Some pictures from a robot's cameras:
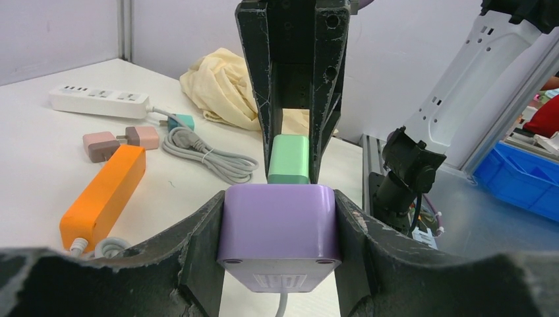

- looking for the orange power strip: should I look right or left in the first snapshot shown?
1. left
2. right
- 1
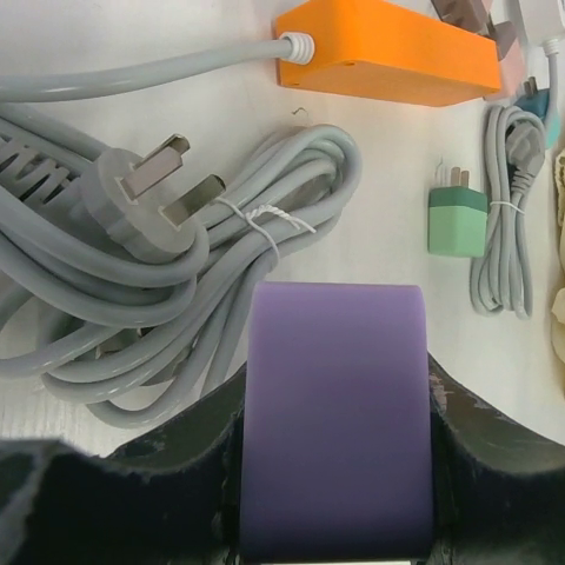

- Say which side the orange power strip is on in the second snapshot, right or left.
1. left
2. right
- 2
